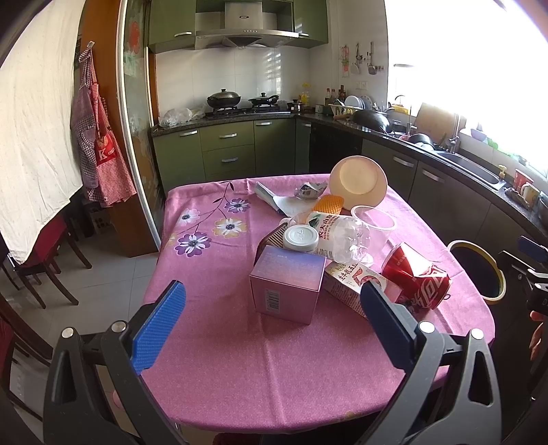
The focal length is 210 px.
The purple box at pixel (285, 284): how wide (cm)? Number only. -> 7.5
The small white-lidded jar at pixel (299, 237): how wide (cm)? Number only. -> 4.5
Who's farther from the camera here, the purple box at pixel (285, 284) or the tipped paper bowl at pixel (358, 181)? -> tipped paper bowl
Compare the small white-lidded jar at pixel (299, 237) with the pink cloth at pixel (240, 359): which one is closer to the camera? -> pink cloth
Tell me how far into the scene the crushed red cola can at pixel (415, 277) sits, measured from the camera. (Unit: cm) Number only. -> 22.9
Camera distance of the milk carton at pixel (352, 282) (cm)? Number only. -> 25.9
